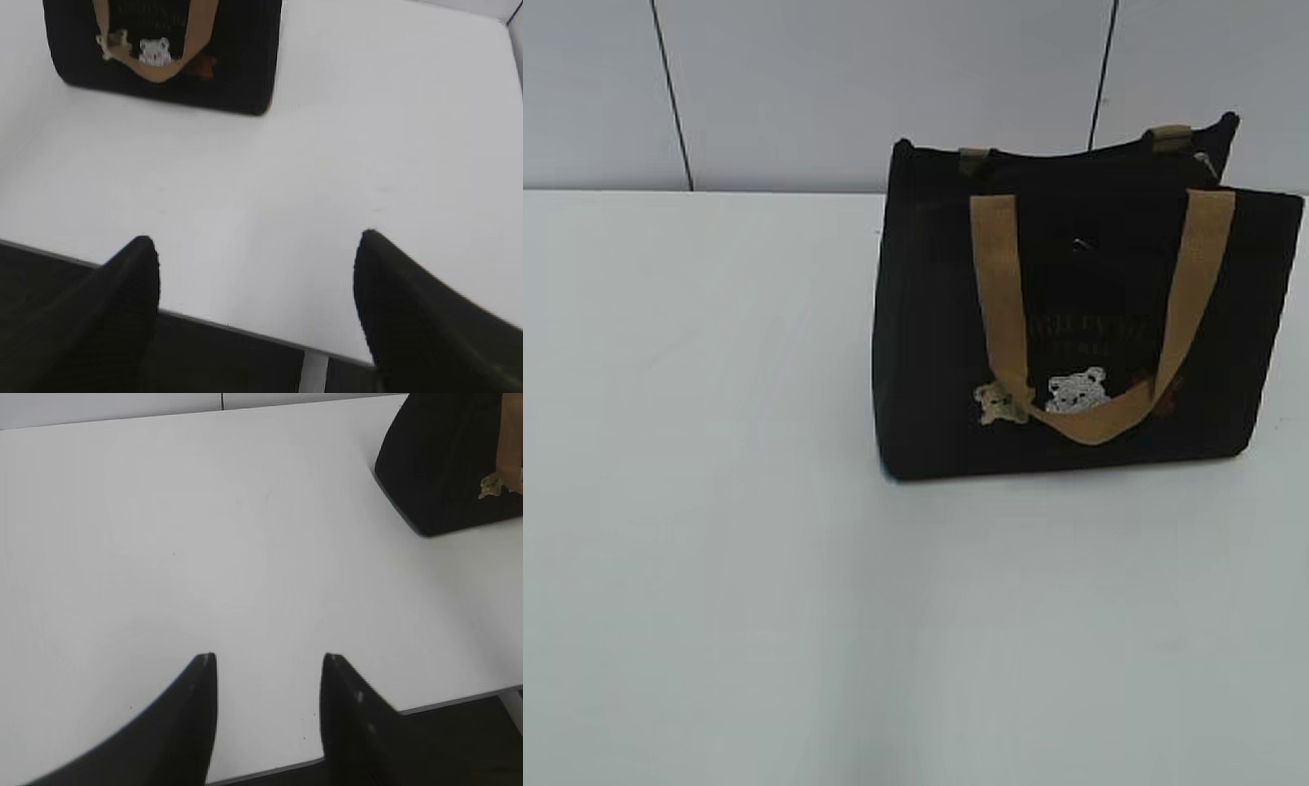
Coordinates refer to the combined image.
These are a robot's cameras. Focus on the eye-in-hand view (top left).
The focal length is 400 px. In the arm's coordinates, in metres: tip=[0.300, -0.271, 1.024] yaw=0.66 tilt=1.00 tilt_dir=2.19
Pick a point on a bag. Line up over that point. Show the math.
Bag: pixel (237, 48)
Going straight down, the gripper lands at: (232, 378)
Error right in the image ≈ -0.007 m
Error up in the image ≈ 0.280 m
Image right, in the arm's axes = (cos(yaw), sin(yaw)) = (cos(0.66), sin(0.66)) = (0.790, 0.613)
Image up, in the arm's axes = (-sin(yaw), cos(yaw)) = (-0.613, 0.790)
Move = error right × image right + error up × image up = -0.007 × (0.790, 0.613) + 0.280 × (-0.613, 0.790) = (-0.177, 0.217) m
Goal = tip + move = (0.300, -0.271) + (-0.177, 0.217) = (0.123, -0.054) m
Length of the move = √((-0.177)² + 0.217²) = 0.280 m
Already lined up (within 0.02 m)? 0.280 ≥ 0.02, so no
